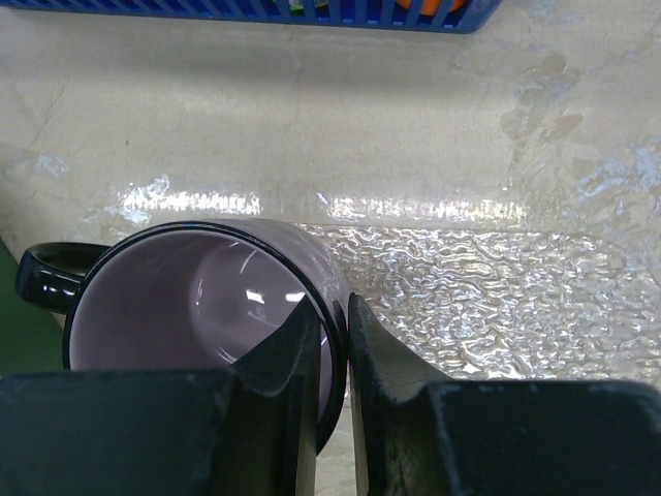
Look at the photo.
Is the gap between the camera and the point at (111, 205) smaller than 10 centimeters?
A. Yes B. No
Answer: B.
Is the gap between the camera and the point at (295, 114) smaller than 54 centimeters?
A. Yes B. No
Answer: A.
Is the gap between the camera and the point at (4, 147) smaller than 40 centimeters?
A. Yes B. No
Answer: A.
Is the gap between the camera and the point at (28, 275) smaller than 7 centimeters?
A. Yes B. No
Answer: B.
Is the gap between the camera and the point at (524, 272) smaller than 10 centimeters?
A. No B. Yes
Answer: A.
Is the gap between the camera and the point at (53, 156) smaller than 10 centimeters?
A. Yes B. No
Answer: B.
